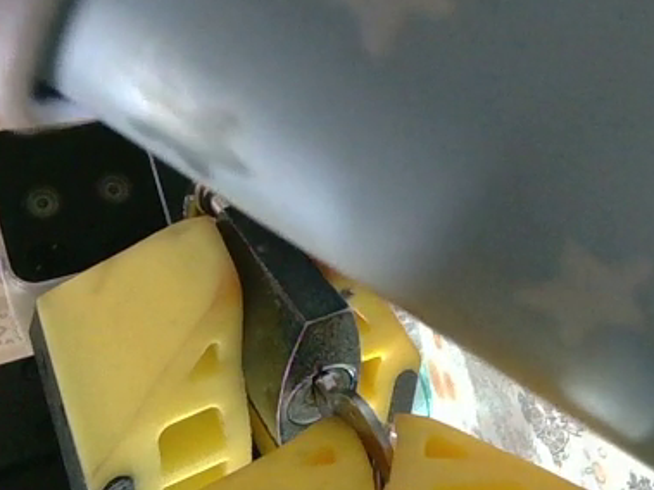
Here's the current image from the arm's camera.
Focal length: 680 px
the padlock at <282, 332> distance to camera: 9.2 cm
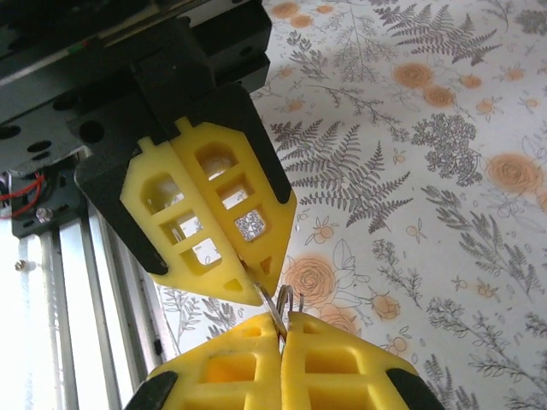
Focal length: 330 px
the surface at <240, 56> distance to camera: 12.3 cm
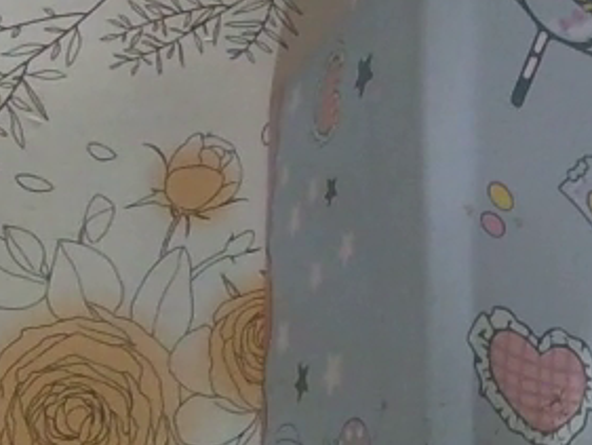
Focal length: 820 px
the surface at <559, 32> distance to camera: 12.1 cm
